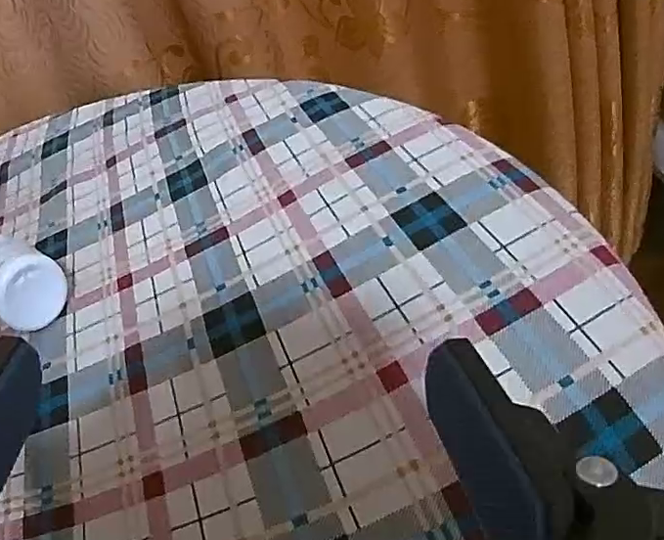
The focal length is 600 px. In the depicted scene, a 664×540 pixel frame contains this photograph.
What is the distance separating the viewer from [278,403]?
0.188m

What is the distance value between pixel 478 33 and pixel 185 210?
48.2 centimetres

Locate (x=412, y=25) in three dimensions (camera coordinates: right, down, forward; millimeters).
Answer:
(90, -249, 586)

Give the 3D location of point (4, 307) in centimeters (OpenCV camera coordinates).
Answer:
(-13.7, 1.9, 22.7)

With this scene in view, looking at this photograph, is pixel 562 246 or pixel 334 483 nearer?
pixel 334 483

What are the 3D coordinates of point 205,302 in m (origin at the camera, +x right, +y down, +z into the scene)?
(-0.049, 0.013, 0.232)

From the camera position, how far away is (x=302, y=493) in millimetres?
163

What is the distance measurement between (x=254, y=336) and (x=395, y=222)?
0.068m

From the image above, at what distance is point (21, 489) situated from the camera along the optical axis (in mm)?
185

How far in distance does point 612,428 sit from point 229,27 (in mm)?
433

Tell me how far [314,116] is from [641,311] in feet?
0.622

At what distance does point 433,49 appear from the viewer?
0.624 metres

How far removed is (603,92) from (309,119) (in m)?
0.477

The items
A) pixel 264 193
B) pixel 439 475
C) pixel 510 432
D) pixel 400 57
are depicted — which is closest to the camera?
pixel 510 432

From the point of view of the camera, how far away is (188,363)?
21.2cm

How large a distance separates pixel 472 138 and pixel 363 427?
139 mm

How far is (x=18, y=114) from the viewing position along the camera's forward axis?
0.434 metres

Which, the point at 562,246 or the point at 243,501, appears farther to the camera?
the point at 562,246

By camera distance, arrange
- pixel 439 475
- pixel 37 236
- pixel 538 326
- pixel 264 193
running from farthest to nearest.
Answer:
pixel 37 236
pixel 264 193
pixel 538 326
pixel 439 475

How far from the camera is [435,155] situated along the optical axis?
0.820ft

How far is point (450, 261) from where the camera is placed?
0.207 metres

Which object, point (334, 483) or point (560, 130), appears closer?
point (334, 483)

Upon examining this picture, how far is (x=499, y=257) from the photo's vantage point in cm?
20.1
